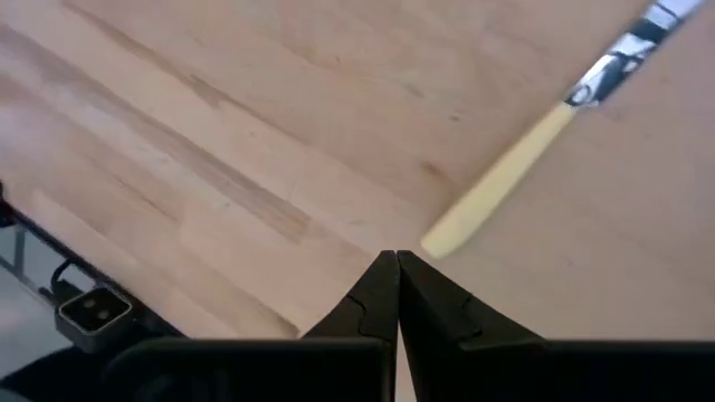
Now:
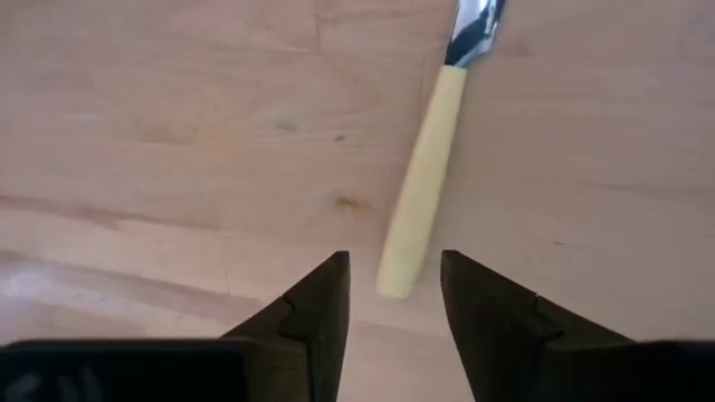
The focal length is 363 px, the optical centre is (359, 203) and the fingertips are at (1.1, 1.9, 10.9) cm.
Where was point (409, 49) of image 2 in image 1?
[539, 80]
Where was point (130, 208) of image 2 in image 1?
[239, 96]
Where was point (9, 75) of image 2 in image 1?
out of view
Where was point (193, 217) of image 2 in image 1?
[294, 127]
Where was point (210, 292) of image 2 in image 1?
[270, 192]
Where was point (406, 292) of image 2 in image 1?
[441, 254]
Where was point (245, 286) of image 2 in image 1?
[305, 201]
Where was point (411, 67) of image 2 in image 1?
[535, 93]
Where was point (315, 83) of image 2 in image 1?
[457, 70]
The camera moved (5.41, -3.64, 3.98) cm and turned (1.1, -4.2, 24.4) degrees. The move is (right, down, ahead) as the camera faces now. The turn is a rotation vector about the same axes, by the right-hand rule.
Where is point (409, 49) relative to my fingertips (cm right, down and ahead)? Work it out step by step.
In image 1: (539, 80)
Lens distortion: small
With the camera's turn undone = (539, 80) rotated by (-1.1, 4.2, -24.4) degrees = (503, 13)
Disparity in x = 503 - 409 = 94 px
Pixels from centre = 503 - 359 = 144 px
Depth = (focal length * move right - pixels from centre * move ahead) / disparity = (363 * 5.41 - 144 * 3.98) / 94 = (1963.83 - 573.12) / 94 = 1390.71 / 94 = 14.8 cm
Right of the camera = (x - centre x) * depth / focal length = (409 - 359) * 14.8 / 363 = 2.0 cm
Down from the camera = (y - centre y) * depth / focal length = (49 - 203) * 14.8 / 363 = -6.3 cm
Offset = (right, down, depth) - fingertips = (2.0, -6.3, 14.8) - (1.1, 1.9, 10.9) = (0.9, -8.2, 3.9) cm
Between the fingers? no
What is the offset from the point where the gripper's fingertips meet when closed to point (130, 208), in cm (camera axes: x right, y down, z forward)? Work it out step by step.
In image 1: (239, 96)
Lens distortion: small
With the camera's turn undone = (239, 96) rotated by (-1.1, 4.2, -24.4) degrees = (237, 158)
Disparity in x = 237 - 130 = 107 px
Pixels from centre = 237 - 359 = -122 px
Depth = (focal length * move right - pixels from centre * move ahead) / disparity = (363 * 5.41 - (-122) * 3.98) / 107 = (1963.83 - (-485.56)) / 107 = 2449.39 / 107 = 22.9 cm
Right of the camera ~ -14.6 cm
Down from the camera ~ 0.3 cm
Offset = (right, down, depth) - fingertips = (-14.6, 0.3, 22.9) - (1.1, 1.9, 10.9) = (-15.7, -1.6, 12.0) cm
Between the fingers? no
